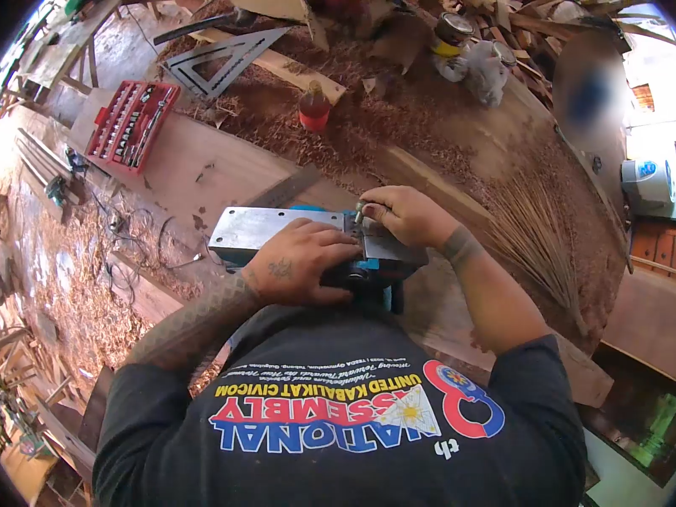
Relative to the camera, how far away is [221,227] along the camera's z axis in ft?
1.342

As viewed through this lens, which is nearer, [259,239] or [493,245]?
[259,239]

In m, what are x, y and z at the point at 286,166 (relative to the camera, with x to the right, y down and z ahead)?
(-0.112, -0.187, 0.533)

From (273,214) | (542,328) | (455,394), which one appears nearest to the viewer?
(455,394)

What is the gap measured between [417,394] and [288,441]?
0.121 meters

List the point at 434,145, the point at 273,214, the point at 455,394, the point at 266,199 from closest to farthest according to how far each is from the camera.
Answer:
the point at 455,394, the point at 273,214, the point at 266,199, the point at 434,145

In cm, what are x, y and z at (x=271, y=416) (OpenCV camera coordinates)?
(-5.6, 13.3, 17.9)

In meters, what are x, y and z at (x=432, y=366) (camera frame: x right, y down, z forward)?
(0.101, 0.122, 0.249)

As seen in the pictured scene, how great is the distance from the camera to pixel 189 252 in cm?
138.3

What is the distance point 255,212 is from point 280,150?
0.253 meters

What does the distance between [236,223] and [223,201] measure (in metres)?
0.152

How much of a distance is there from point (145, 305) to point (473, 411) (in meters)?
1.780

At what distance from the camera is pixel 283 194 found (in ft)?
1.763

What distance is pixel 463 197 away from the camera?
2.195 ft

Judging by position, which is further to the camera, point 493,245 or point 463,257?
point 493,245

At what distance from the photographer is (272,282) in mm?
319

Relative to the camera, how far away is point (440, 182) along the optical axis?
0.659m

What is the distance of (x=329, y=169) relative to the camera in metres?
0.623

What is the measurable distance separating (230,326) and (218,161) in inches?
14.57

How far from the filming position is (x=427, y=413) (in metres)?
0.182

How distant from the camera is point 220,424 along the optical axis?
0.163 meters

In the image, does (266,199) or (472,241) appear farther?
(266,199)

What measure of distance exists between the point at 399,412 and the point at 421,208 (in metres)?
0.271
